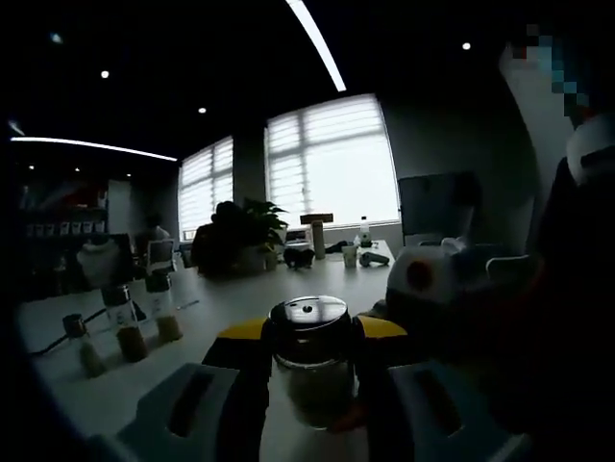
**The surface at x=458, y=277 is it farther from camera than the surface at x=363, y=230? (Y/N)**
N

**Is the surface at x=142, y=201 further back in the scene than the surface at x=359, y=206? (Y/N)**
Y

**Range to the surface at x=395, y=164?**
~2.14 metres

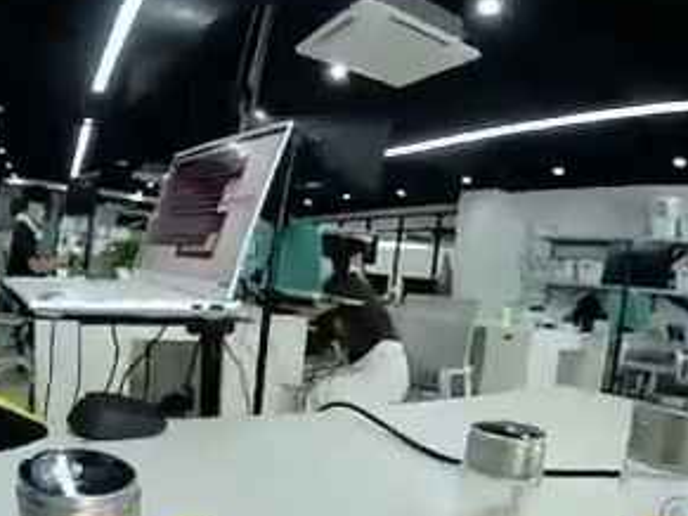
**The surface at x=386, y=443 is it farther from camera than the surface at x=310, y=271? (Y/N)**
N

**Is the surface at x=646, y=334 further back in the scene than the surface at x=542, y=353? (Y/N)**
Y

**Range to the surface at x=199, y=31?**
~0.67 metres

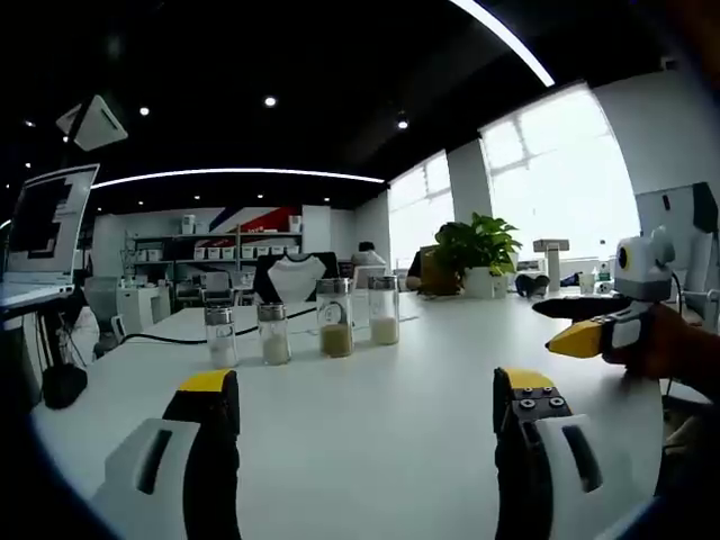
**The surface at x=218, y=215 is it farther from camera than the surface at x=340, y=334? (Y/N)**
Y

**Is the surface at x=406, y=253 further back in the scene than the surface at x=532, y=351? (Y/N)**
Y

**Range to the surface at x=323, y=392?**
~0.23 metres

